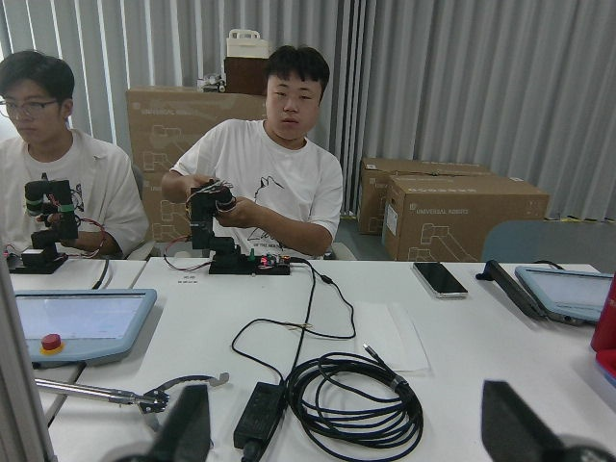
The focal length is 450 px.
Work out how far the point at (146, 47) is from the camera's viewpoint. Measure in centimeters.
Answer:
296
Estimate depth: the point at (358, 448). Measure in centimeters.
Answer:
63
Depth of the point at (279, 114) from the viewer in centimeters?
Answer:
136
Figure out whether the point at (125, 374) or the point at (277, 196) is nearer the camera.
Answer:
point at (125, 374)
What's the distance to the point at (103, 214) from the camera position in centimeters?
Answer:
141
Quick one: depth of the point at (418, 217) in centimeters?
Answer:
269
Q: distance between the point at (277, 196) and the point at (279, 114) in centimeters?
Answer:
26
